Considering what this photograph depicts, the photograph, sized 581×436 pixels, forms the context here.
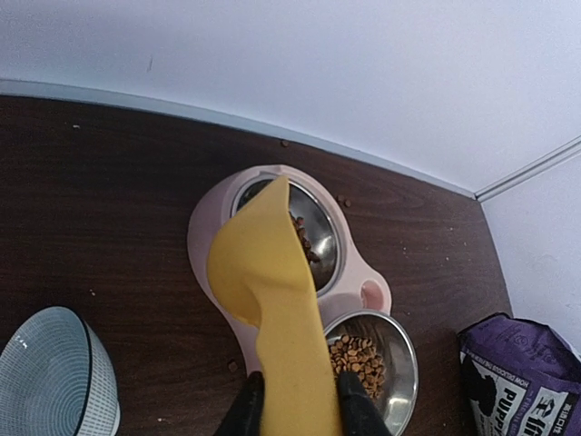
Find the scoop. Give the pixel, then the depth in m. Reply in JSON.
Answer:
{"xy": [263, 282], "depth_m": 0.114}

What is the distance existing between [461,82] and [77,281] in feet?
1.648

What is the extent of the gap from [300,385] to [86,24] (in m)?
0.317

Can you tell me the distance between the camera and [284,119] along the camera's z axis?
38.3 cm

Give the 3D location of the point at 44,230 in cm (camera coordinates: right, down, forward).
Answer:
(-20.3, 0.2, 18.8)

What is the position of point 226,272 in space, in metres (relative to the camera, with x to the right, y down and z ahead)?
(-0.030, 0.019, 0.125)

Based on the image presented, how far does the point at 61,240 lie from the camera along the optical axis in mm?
194

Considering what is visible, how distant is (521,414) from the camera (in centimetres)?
25.7

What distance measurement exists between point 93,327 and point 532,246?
935mm

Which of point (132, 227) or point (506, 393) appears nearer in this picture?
point (132, 227)

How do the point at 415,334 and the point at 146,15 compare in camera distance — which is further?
the point at 415,334

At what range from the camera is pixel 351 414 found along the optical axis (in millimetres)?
67

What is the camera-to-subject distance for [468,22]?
0.262 meters

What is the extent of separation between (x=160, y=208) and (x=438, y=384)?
0.435 m

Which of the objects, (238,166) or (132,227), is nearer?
(132,227)

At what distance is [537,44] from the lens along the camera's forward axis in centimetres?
28.7

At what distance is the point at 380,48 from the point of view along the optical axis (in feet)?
0.974

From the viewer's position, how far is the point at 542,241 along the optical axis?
650mm
